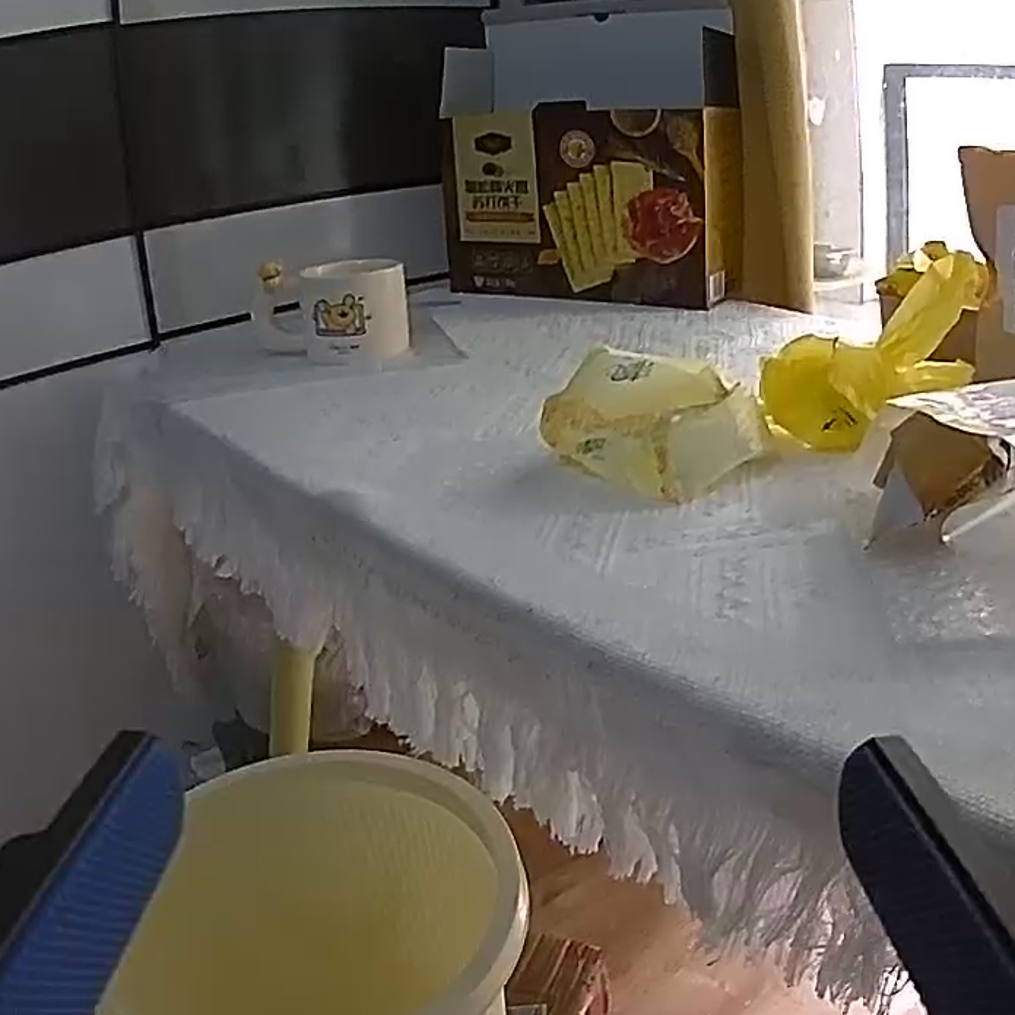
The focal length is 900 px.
Operator: To put the torn brown paper pack where the pale yellow bin seen at (x=333, y=960) is, should it go right or left in the photo?
Robot: Left
Operator: Which side of the image would the pale yellow bin seen at (x=333, y=960) move toward on its way to the yellow plastic bag seen at (x=844, y=376), the left or the right?
Robot: Right
Operator: In this photo, which way must the pale yellow bin seen at (x=333, y=960) travel vertically to reach the yellow plastic bag seen at (x=844, y=376): up or down?
Robot: Up
Operator: Is the crumpled yellow wrapper too wide for fingers limited to a 0.1 meters opening?
Robot: No
Operator: Toward which side of the frame must the torn brown paper pack be moved to get to the crumpled yellow wrapper? Say left or right.
Robot: Left
